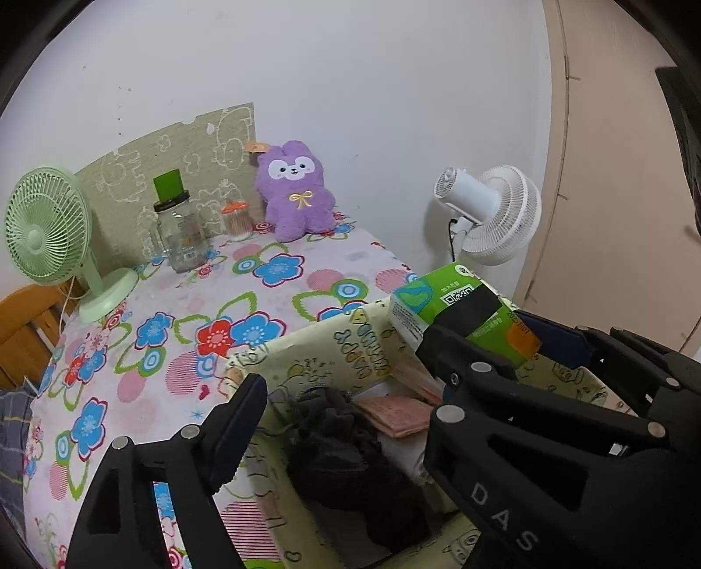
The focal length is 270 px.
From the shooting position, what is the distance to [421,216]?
2.478 ft

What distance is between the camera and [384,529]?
12.0cm

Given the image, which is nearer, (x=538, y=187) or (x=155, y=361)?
(x=155, y=361)

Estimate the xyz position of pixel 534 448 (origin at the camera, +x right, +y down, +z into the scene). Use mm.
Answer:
(37, 29, 40)

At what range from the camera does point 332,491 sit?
0.372 feet

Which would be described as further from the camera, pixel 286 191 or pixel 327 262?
pixel 286 191

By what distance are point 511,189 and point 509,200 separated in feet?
0.11

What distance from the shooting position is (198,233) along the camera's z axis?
1.364 feet

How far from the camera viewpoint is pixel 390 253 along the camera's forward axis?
42.7cm

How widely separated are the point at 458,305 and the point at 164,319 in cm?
38.8

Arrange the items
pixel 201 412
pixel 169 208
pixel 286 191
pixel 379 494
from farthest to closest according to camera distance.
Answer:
pixel 286 191 > pixel 169 208 > pixel 201 412 > pixel 379 494

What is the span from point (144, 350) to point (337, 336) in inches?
11.72

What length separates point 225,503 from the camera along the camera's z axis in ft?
0.51

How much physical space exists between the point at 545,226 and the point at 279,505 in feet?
4.01

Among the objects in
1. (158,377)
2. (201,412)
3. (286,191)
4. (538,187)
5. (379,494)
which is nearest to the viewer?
(379,494)

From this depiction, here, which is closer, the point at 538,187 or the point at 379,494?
the point at 379,494

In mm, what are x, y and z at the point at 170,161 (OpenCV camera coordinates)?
(-382, -301, 406)

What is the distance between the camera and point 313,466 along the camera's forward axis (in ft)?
0.39

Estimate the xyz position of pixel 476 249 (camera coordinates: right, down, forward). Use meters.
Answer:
(0.313, -0.144, 0.626)

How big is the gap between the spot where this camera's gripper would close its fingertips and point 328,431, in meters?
0.04

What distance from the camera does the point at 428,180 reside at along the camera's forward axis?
688 millimetres

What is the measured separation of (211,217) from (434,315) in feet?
1.86

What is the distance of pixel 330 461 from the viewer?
0.383 feet

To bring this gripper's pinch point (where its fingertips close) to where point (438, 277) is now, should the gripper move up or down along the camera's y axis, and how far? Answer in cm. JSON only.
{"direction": "up", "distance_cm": 5.0}

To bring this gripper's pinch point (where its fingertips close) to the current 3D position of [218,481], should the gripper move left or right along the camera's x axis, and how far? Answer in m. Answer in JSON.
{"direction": "left", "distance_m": 0.039}

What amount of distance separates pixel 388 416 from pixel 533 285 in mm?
1213

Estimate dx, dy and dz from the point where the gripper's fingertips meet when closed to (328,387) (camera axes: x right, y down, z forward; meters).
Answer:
(-0.017, 0.023, 0.054)
